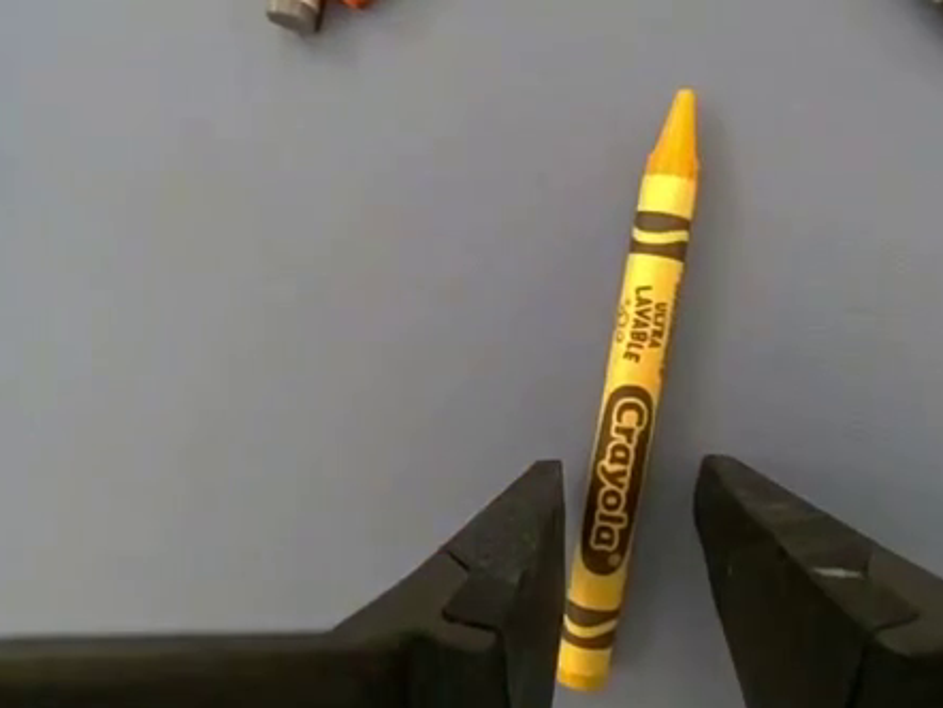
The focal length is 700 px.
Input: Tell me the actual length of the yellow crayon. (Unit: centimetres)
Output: Best guess, 9.2 cm.
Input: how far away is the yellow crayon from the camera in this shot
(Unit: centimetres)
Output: About 10.3 cm.
